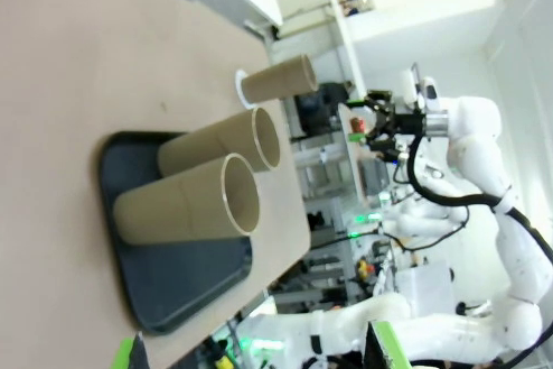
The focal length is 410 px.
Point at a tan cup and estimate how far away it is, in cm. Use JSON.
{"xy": [208, 201], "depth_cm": 39.1}
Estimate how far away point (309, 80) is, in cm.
81.7
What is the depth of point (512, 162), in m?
4.07
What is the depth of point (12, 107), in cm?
36.8
